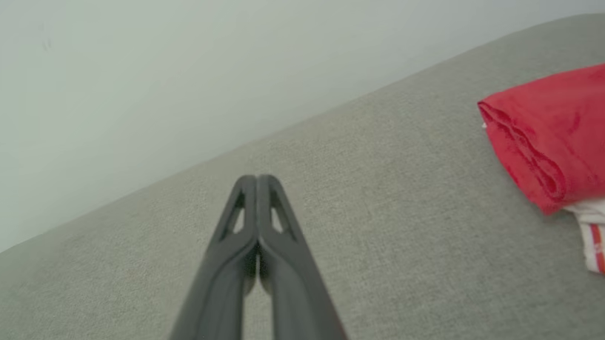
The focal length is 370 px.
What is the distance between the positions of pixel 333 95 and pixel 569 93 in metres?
0.440

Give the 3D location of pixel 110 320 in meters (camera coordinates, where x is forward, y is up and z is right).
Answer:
(0.286, -0.127, -0.160)

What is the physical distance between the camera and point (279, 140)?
1.488 feet

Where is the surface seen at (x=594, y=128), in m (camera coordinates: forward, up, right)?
(0.224, 0.024, 0.165)

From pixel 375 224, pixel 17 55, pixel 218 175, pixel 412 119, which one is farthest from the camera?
pixel 17 55

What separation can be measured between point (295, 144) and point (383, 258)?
0.211 meters

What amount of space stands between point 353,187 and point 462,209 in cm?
8.4

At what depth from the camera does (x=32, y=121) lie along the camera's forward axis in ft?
2.163

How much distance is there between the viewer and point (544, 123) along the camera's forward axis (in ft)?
0.782

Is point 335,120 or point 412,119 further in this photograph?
point 335,120

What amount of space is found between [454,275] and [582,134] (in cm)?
10.8

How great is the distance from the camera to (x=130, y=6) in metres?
0.568

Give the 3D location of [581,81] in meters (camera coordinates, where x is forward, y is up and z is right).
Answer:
(0.262, 0.059, 0.186)

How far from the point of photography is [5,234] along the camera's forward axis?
81.2cm

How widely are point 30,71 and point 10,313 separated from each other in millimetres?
466

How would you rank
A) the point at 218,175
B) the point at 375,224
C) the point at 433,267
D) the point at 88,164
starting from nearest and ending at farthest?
the point at 433,267, the point at 375,224, the point at 218,175, the point at 88,164

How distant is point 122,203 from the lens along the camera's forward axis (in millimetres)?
504

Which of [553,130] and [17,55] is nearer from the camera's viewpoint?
[553,130]

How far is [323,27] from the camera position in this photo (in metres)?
0.607

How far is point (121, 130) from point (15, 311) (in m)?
0.402

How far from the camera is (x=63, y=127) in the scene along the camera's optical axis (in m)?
0.671

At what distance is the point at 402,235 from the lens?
0.824 ft

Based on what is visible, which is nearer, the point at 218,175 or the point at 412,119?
the point at 412,119
